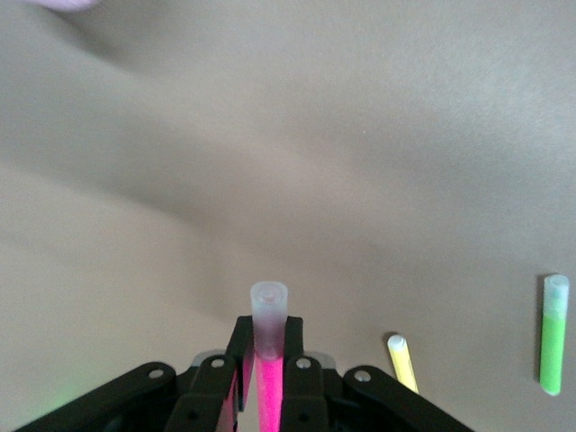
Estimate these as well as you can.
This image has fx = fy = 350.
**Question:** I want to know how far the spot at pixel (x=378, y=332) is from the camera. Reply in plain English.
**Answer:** The estimated depth of the spot at pixel (x=378, y=332) from the camera is 30.7 cm.

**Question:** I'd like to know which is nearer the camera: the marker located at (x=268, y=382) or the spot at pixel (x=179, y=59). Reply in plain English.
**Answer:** Comparing the marker located at (x=268, y=382) with the spot at pixel (x=179, y=59), the nearer to the camera is the marker located at (x=268, y=382).

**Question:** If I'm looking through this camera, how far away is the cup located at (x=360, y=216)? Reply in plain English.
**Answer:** I can't spot any cup.

